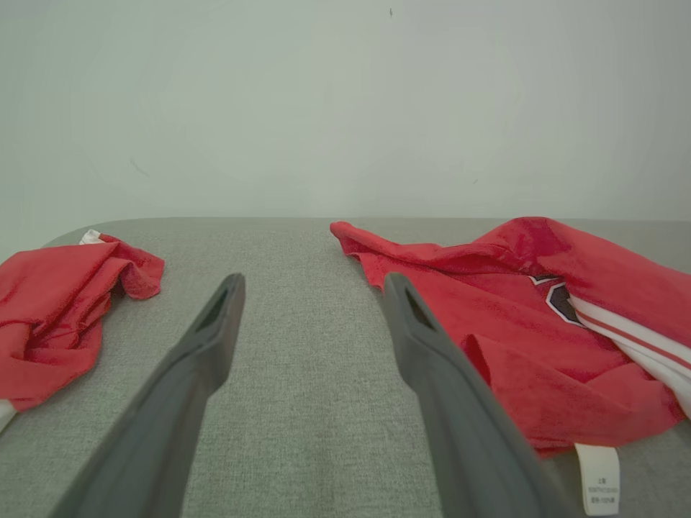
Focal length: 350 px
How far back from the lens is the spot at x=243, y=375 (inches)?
8.6 inches or so.
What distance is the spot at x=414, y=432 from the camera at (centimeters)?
Close to 20.1 centimeters.
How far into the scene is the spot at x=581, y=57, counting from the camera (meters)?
0.541 meters from the camera.
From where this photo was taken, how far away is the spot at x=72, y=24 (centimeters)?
Depth: 42.8 centimeters.
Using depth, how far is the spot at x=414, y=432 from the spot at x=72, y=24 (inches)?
They're about 25.3 inches apart.
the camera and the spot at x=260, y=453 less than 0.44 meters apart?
yep
